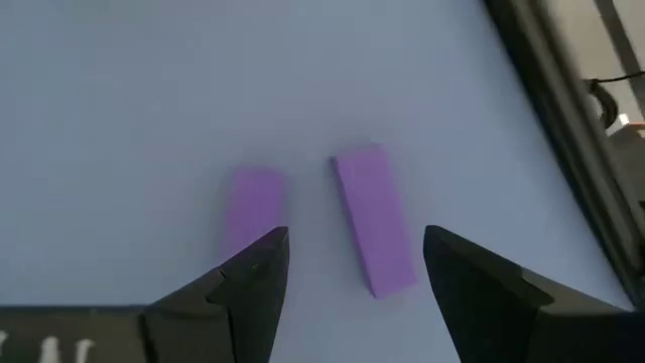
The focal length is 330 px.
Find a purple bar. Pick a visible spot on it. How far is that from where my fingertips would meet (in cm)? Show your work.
Where the fingertips would meet: pixel (355, 238), depth: about 10.9 cm
Purple bar: pixel (381, 236), depth: about 17.8 cm
Ahead = object depth - fingertip depth = 17.8 - 10.9 = 6.9 cm
Right of the fingertips: about 2.1 cm
Down from the fingertips: about 1.1 cm
Total distance = sqrt(ahead^2 + right^2 + down^2) = sqrt(6.9^2 + 2.1^2 + 1.1^2) = 7.3 cm
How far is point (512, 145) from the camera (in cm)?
19.1
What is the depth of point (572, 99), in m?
0.185
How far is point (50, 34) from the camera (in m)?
0.150
